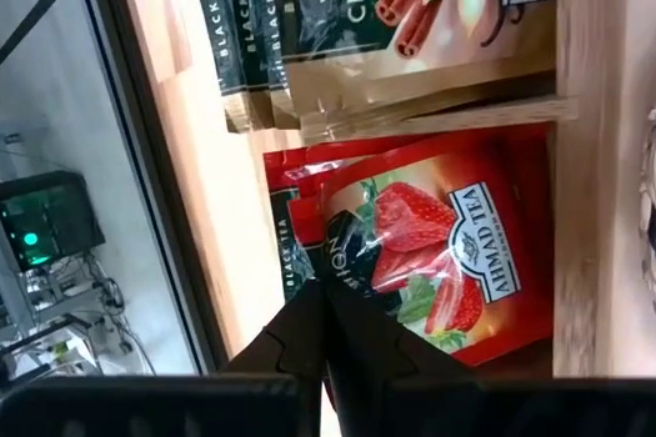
the red sachet marked strawberry at <415, 219> how wide Answer: 21 millimeters
In this picture, how far from the camera is the red sachet marked strawberry at <415, 219>? Answer: 108 millimeters
